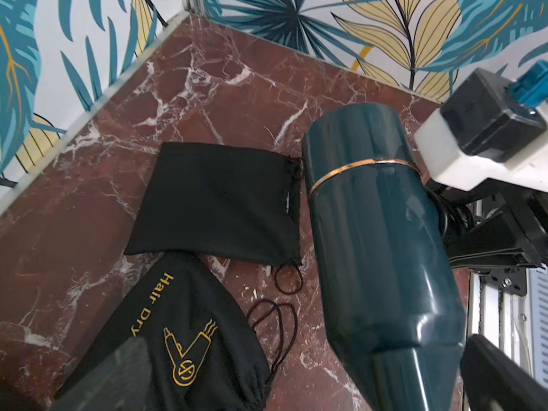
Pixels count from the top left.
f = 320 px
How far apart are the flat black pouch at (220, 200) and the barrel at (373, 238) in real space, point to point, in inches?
15.7in
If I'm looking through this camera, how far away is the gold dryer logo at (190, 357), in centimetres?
36.8cm
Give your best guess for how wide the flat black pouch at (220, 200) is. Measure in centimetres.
24.3cm
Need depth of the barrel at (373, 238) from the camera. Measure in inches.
5.7in
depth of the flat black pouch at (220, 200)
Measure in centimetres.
50.7cm
